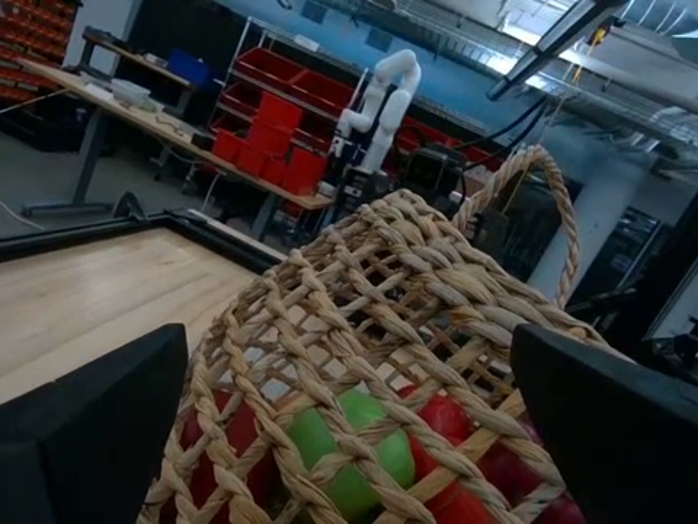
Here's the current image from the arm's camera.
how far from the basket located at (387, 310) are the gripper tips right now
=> I'd put it at 8.1 cm.
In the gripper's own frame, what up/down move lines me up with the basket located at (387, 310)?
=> You'd move 2.6 cm down.
